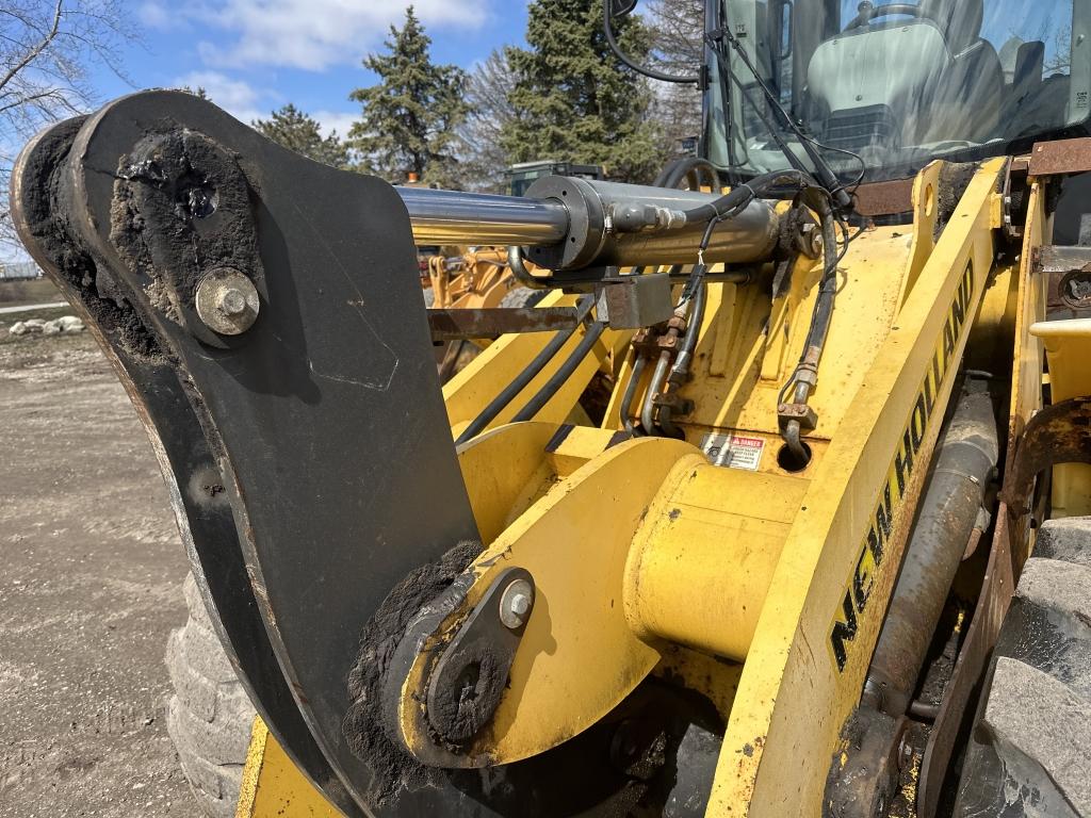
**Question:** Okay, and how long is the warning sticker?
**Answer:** Maybe 0.14 metres.

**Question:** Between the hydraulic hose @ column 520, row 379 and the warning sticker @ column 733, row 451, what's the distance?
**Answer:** Roughly 0.53 metres in a straight line.

